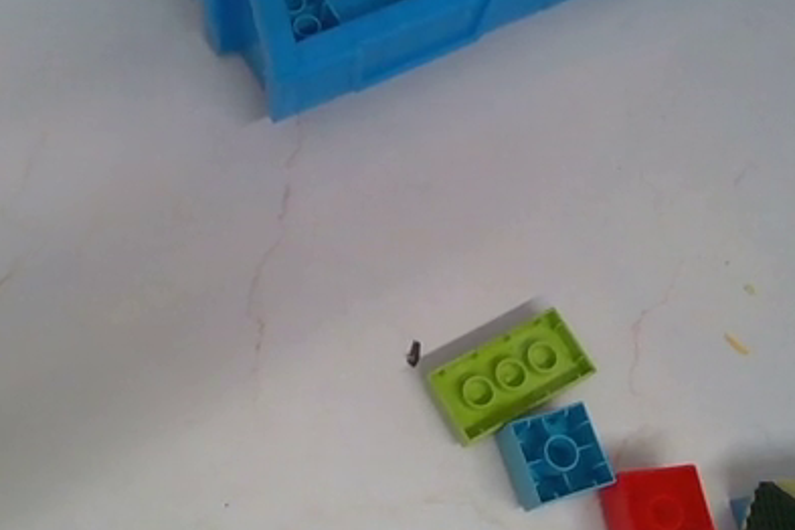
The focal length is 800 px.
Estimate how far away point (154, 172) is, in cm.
36.2
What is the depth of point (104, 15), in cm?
40.0
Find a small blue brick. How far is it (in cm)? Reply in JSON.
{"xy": [551, 452], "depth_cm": 30.8}
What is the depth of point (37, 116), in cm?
37.0
